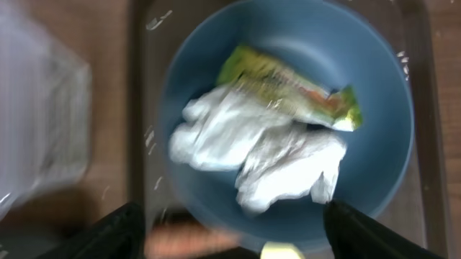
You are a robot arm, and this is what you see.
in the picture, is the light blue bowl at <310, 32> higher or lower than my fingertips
higher
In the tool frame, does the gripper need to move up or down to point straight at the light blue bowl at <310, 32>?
up
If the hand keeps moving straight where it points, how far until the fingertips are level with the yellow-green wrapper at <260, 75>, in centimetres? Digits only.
12.2
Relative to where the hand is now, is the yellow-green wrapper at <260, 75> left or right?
right
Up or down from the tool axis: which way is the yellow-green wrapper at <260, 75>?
up
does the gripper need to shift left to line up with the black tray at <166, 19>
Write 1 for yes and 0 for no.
1
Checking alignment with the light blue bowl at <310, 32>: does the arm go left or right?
right
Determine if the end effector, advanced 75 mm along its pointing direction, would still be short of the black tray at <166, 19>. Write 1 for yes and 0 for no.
1
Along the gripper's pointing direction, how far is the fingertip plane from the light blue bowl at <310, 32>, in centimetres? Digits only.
16.0
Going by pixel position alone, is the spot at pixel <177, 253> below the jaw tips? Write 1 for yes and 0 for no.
1
